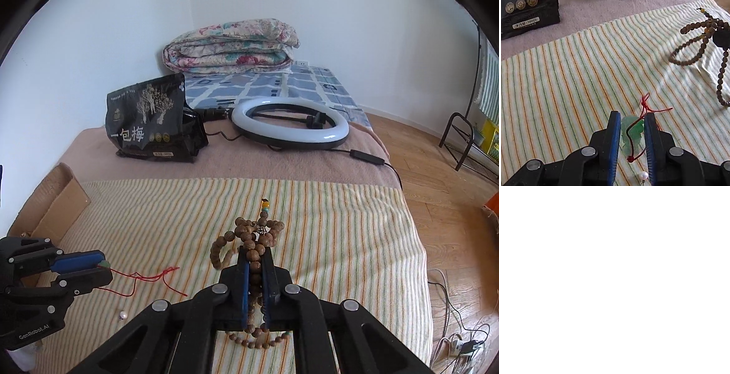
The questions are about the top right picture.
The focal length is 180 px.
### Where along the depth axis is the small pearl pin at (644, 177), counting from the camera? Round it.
15 centimetres.

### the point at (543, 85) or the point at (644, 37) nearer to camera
The point at (543, 85).

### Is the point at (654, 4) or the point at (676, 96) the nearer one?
The point at (676, 96).

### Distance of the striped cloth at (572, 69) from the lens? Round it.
22 centimetres.

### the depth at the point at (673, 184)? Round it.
7 centimetres.

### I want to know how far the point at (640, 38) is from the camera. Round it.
25 centimetres.

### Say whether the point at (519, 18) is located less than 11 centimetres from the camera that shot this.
No.

